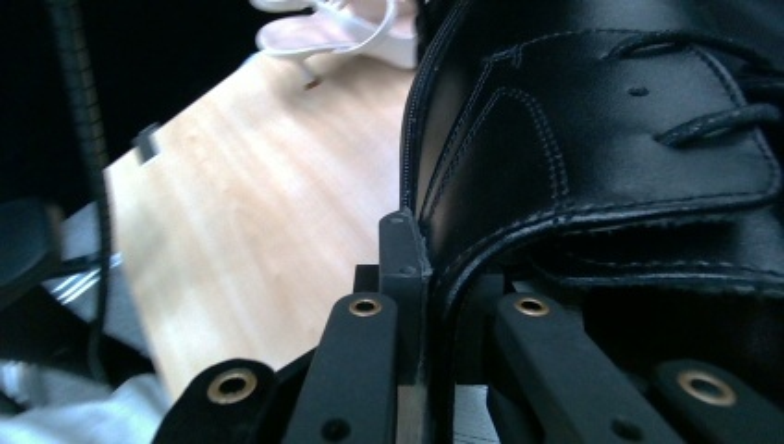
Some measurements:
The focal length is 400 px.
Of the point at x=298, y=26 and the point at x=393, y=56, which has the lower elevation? point at x=393, y=56
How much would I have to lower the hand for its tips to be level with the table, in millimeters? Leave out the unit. 195
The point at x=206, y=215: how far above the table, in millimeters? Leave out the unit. 0
